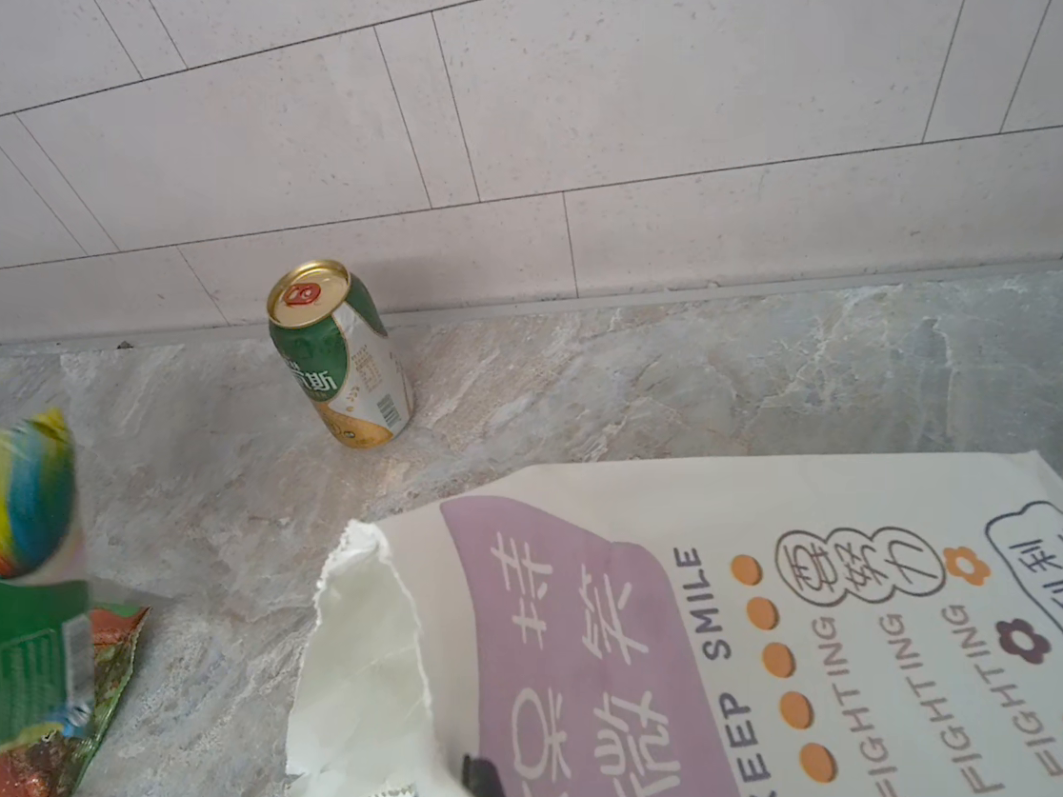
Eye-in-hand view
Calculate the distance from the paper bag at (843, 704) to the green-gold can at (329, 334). About 0.300 metres.
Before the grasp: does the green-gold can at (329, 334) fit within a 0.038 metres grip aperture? No.
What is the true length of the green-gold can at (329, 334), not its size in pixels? About 0.120 metres.
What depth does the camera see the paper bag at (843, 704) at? About 0.158 metres.
